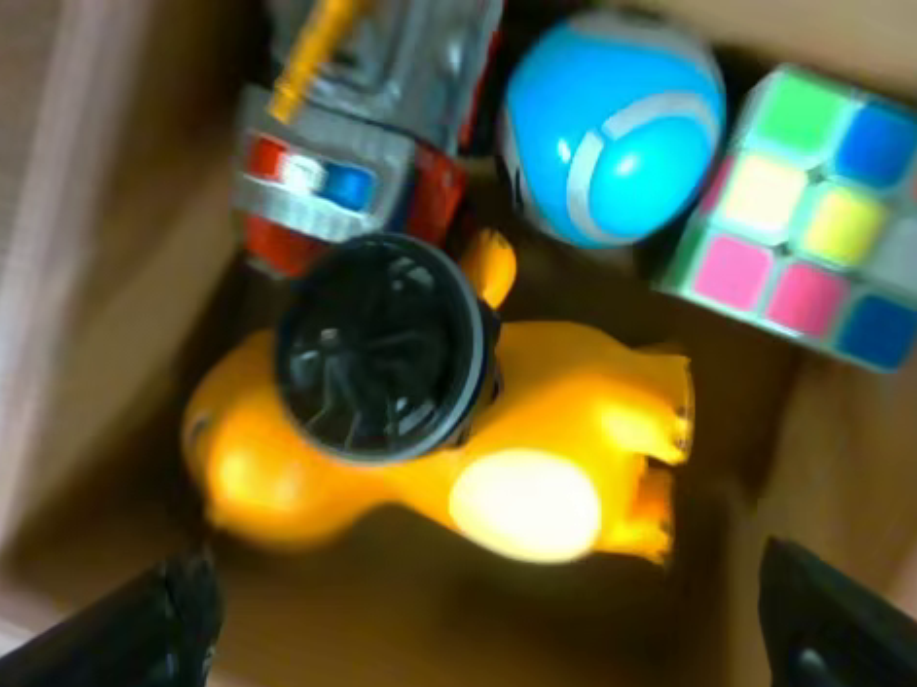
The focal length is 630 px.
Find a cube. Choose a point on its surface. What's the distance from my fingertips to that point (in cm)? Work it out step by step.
Where the fingertips would meet: pixel (470, 580), depth ≈ 9.5 cm
Cube: pixel (830, 226), depth ≈ 14.3 cm
Ahead = object depth − fingertip depth = 14.3 − 9.5 = 4.8 cm
Right of the fingertips ≈ 8.2 cm
Down from the fingertips ≈ -6.3 cm
Total distance = √(ahead² + right² + down²) = √(4.8² + 8.2² + (-6.3)²) = 11.4 cm
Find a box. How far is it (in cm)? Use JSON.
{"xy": [838, 448], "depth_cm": 16.3}
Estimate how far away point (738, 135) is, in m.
0.146
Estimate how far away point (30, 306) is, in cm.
12.6
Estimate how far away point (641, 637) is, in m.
0.220
